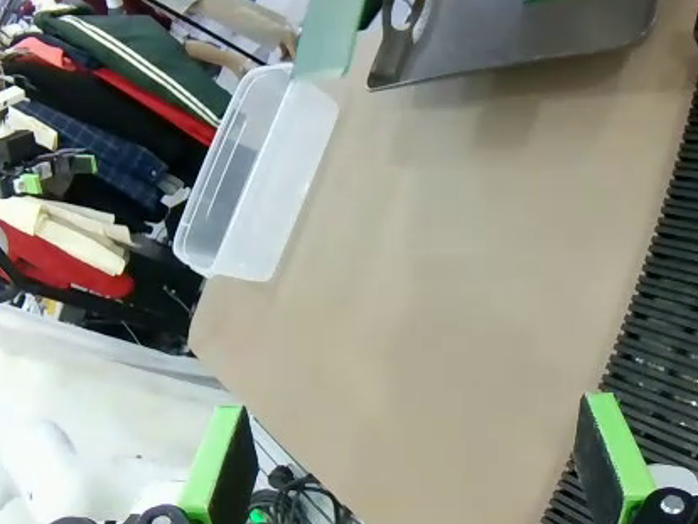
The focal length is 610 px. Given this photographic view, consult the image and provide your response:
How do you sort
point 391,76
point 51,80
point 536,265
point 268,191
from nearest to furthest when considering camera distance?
1. point 536,265
2. point 391,76
3. point 268,191
4. point 51,80

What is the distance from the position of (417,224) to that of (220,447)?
1.877 ft

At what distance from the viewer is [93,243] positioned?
1.70 metres

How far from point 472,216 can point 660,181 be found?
8.22 inches

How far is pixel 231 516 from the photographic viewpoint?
0.12m

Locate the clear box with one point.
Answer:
(257, 169)

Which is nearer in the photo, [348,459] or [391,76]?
[348,459]

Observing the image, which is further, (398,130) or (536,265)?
(398,130)

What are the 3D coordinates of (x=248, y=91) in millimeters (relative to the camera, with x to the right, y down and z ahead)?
(-175, -289, 1010)

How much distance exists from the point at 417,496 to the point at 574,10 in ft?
1.59

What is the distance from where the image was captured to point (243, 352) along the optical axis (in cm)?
90.0

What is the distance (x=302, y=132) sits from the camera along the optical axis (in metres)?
0.86

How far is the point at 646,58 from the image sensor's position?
497 mm

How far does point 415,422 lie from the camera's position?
590 millimetres

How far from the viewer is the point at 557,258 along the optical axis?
516 millimetres

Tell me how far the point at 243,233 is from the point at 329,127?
207 millimetres

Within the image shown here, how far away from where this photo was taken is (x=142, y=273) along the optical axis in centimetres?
229.4

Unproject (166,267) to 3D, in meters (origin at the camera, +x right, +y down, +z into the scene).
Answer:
(-0.725, 0.023, 2.348)
